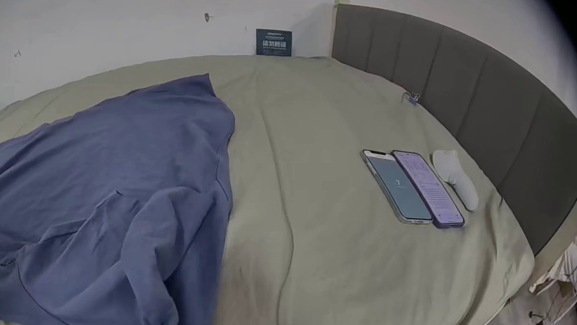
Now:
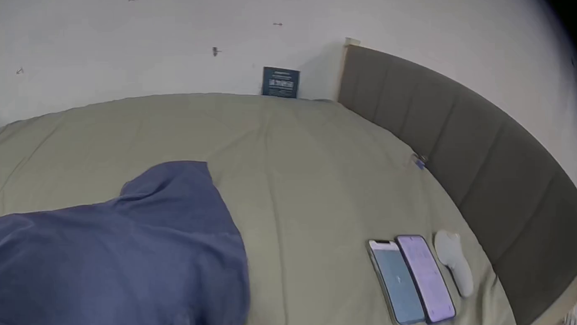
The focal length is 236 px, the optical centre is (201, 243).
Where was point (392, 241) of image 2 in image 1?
[388, 153]
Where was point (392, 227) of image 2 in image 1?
[388, 145]
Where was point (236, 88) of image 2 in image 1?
[230, 50]
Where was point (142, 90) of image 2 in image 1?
[138, 59]
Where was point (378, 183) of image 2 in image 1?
[370, 112]
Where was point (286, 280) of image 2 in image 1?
[280, 173]
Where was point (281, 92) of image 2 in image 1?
[275, 52]
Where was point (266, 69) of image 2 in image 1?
[258, 31]
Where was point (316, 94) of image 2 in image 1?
[310, 53]
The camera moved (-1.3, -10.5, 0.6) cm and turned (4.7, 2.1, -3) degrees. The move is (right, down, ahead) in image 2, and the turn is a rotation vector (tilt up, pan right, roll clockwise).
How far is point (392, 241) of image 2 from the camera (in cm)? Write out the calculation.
Match in image 1: (388, 153)
Lens distortion: too large to triangulate
Estimated depth ≈ 31.8 cm
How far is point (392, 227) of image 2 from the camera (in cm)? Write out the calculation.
Match in image 1: (388, 145)
Lens distortion: too large to triangulate
Estimated depth ≈ 33.8 cm
